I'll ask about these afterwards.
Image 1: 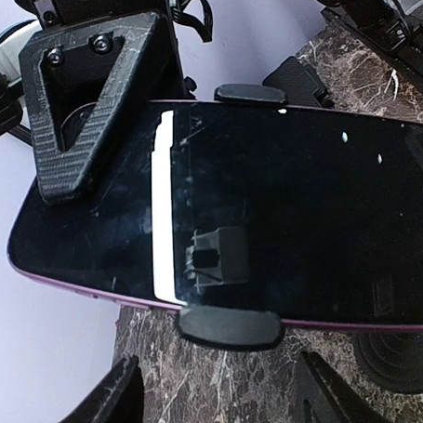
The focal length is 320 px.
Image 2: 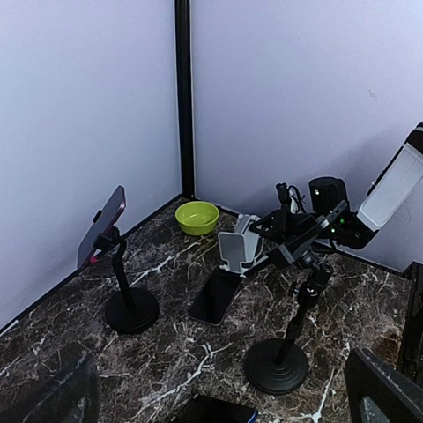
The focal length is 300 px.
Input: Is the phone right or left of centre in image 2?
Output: left
